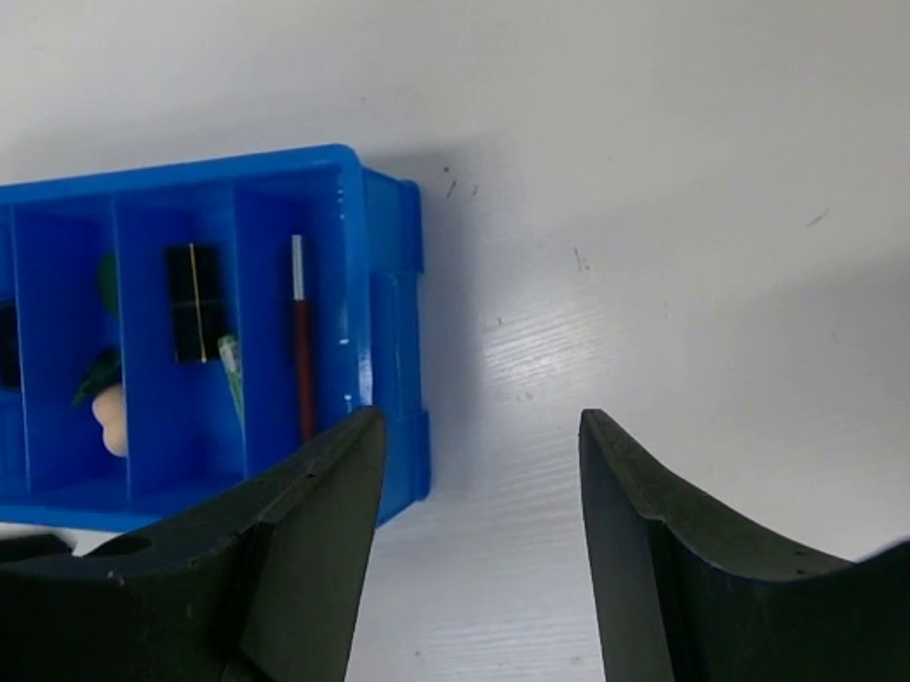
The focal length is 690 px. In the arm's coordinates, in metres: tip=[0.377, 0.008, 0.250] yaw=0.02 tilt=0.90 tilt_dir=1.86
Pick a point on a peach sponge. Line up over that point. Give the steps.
Peach sponge: pixel (107, 420)
Going straight down, the gripper lands at: (634, 362)
Offset right in the image ≈ -0.326 m
Offset up in the image ≈ -0.040 m
Image right, in the arm's axes = (cos(yaw), sin(yaw)) = (cos(0.02), sin(0.02)) = (1.000, 0.020)
Image up, in the arm's axes = (-sin(yaw), cos(yaw)) = (-0.020, 1.000)
Move = offset right × image right + offset up × image up = -0.326 × (1.000, 0.020) + (-0.040) × (-0.020, 1.000) = (-0.325, -0.047) m
New position = tip + move = (0.377, 0.008) + (-0.325, -0.047) = (0.052, -0.039) m
Distance to move = √((-0.325)² + (-0.047)²) = 0.328 m
Lined up to begin with (within 0.02 m)? 0.328 ≥ 0.02, so no
